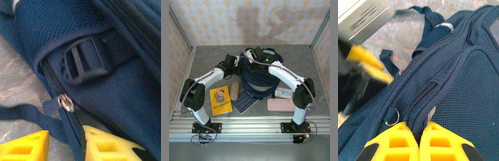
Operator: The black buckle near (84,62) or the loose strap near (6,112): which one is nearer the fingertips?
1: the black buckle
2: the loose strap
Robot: 1
